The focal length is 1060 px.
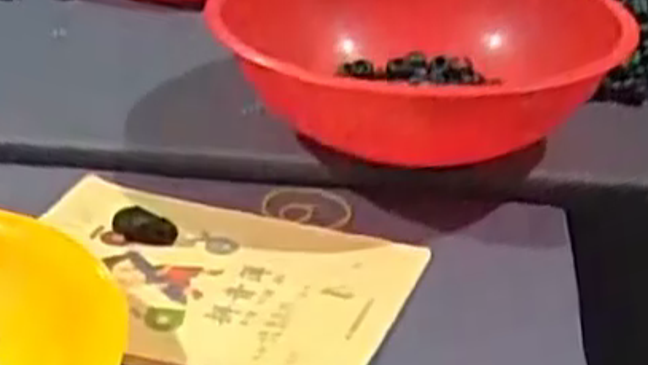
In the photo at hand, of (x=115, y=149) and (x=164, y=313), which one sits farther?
(x=115, y=149)

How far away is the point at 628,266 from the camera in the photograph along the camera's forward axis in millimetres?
617

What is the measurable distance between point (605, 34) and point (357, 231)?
25.2cm

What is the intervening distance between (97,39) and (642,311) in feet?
1.415

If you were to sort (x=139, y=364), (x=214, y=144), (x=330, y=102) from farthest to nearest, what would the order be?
1. (x=214, y=144)
2. (x=330, y=102)
3. (x=139, y=364)

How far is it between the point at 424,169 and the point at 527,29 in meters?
0.129

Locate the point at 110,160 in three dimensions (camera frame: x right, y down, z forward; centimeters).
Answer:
(-12.7, -1.3, 64.7)

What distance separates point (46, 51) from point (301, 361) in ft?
1.361

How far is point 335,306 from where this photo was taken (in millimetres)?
528

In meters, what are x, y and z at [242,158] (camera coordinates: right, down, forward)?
(-0.048, -0.014, 0.644)

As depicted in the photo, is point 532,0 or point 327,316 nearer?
point 327,316

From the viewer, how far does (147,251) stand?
0.576m

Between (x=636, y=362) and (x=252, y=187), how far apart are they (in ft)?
0.882

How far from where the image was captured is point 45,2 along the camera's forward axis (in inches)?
34.51

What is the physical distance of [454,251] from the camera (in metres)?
0.569

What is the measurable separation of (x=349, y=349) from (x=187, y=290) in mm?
93

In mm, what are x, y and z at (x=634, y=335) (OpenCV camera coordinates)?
(196, 96, 654)

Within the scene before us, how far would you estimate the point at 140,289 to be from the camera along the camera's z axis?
1.777ft

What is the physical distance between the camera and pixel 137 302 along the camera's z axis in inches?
20.88

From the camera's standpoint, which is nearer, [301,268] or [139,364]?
[139,364]

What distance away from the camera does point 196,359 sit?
49.3cm

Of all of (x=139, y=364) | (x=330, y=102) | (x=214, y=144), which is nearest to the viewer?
(x=139, y=364)

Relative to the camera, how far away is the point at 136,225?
0.581 m
